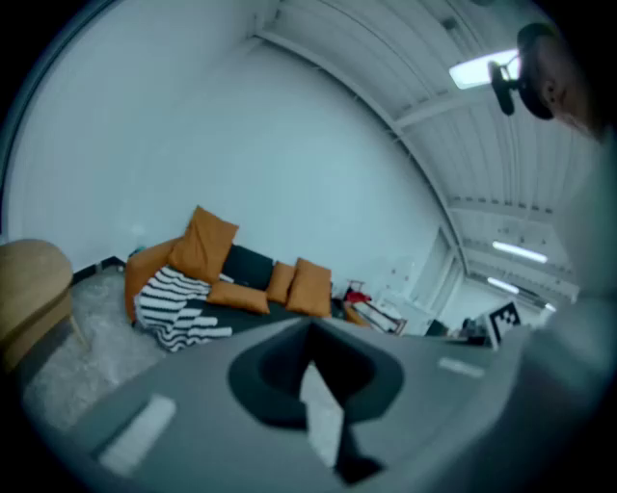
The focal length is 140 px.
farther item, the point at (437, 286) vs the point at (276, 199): the point at (437, 286)
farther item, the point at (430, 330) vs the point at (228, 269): the point at (430, 330)
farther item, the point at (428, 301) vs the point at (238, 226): the point at (428, 301)
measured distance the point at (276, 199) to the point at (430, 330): 12.4 ft
